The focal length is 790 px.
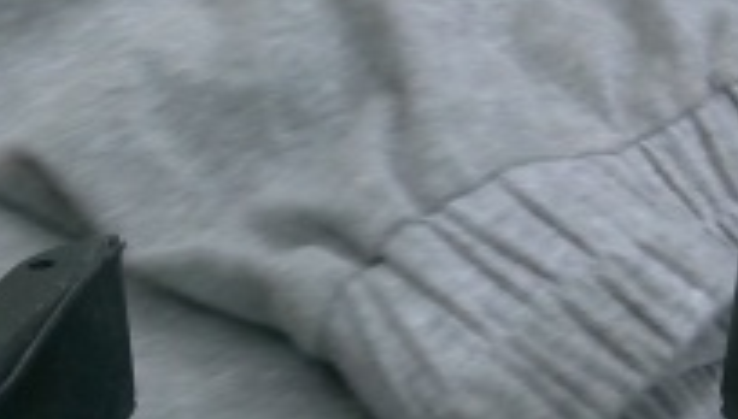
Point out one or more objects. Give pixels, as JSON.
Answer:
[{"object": "ribbed waistband", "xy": [580, 312]}]

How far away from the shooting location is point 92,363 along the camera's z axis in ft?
0.271

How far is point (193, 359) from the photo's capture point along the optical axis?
116 mm

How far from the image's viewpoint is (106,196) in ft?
0.366

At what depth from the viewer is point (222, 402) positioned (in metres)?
0.109
